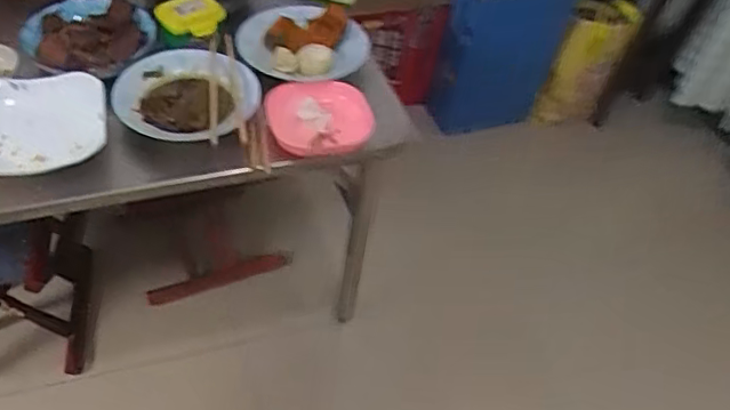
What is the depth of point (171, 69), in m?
0.918
